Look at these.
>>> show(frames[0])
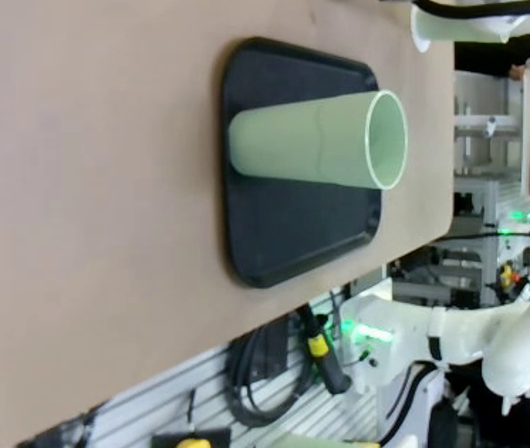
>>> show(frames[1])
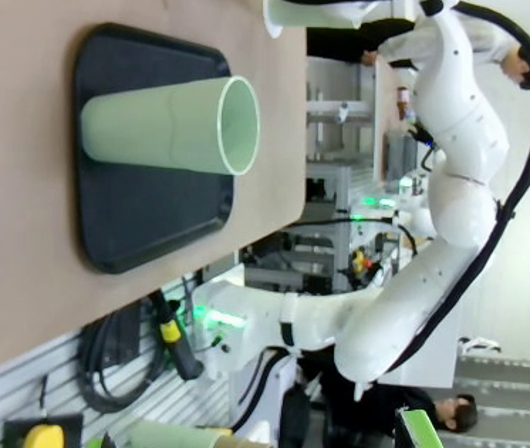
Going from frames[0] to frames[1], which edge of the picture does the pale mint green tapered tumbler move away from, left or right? Right.
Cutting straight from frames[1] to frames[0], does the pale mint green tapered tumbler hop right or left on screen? Right.
